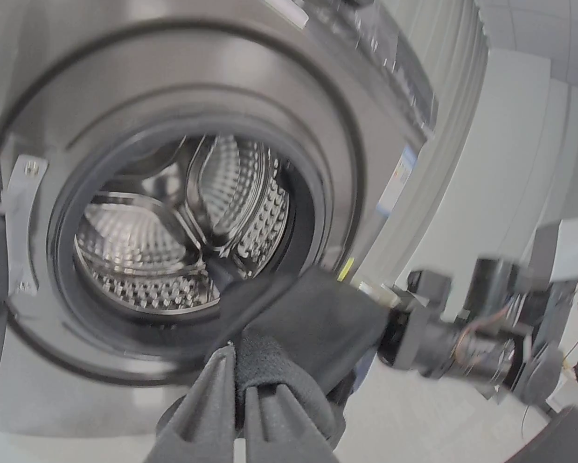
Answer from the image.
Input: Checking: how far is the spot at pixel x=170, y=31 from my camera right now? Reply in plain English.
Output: I'd say 5.0 inches.
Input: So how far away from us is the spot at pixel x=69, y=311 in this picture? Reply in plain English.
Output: Approximately 6.8 inches.
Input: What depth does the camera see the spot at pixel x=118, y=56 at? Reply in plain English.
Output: That's 4.6 inches.
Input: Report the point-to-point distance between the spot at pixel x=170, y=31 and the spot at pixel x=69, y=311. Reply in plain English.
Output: They're about 10.7 inches apart.
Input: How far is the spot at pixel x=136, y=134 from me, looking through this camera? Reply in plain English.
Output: 5.8 inches.
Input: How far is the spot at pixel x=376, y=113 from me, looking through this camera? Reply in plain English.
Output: It's about 11.4 inches away.
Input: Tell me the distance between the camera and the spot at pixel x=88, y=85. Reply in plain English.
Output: 4.5 inches.
